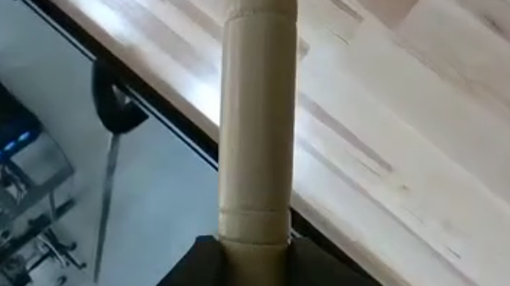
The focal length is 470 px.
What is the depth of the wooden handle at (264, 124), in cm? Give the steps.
Actual size ~ 1.6 cm
Edge pixels: (220, 123), (292, 126)
Size in the image = sqrt((292 - 220)**2 + (126 - 123)**2) = 72 px
Depth = focal length * actual size / size in the image = 470 * 1.6 / 72 = 10.4 cm
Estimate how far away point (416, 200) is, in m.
0.387
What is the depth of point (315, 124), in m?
0.410
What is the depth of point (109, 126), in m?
0.571
